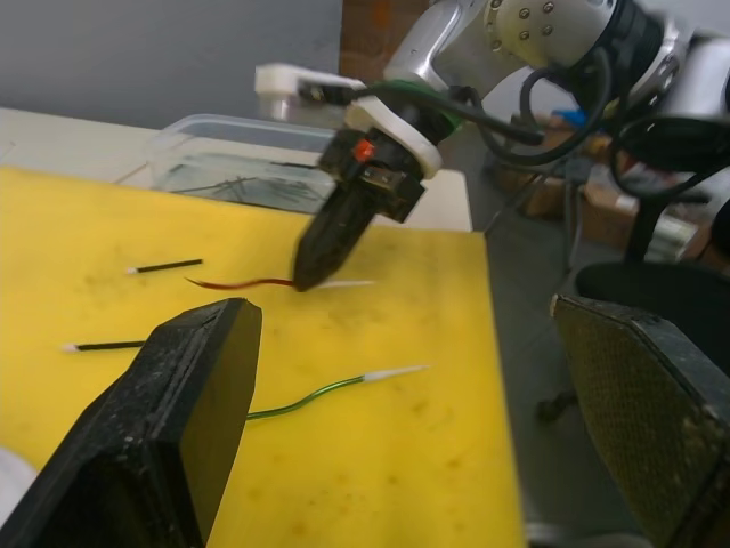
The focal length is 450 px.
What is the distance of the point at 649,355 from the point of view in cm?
7.0

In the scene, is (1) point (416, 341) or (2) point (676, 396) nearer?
(2) point (676, 396)

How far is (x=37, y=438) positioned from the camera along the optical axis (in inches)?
8.45

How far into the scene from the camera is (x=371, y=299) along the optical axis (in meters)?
0.33

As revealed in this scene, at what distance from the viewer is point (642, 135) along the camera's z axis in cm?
28.2

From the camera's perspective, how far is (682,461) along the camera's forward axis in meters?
0.06

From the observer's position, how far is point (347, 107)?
257mm

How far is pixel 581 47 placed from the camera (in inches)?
10.11

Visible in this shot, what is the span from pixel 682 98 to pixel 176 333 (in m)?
0.31

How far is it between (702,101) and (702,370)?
0.27 metres

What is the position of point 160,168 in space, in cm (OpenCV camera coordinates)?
(-22.1, -12.2, 48.5)

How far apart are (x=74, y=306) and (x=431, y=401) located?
235 millimetres

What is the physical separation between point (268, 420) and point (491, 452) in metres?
0.12

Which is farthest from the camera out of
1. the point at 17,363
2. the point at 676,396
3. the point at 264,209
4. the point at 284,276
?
the point at 264,209

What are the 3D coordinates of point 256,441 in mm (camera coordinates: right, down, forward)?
(-54, 79, 225)

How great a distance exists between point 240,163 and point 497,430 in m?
0.41

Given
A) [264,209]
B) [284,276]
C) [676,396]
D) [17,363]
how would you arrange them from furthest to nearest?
1. [264,209]
2. [284,276]
3. [17,363]
4. [676,396]

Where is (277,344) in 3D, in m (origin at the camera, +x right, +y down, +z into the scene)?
(-0.054, 0.039, 0.281)

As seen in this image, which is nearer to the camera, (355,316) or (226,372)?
(226,372)

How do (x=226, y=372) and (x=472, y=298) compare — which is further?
(x=472, y=298)

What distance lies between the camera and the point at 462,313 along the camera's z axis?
1.077 ft

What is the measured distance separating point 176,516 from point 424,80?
271 mm

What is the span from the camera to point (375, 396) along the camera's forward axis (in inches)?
10.07
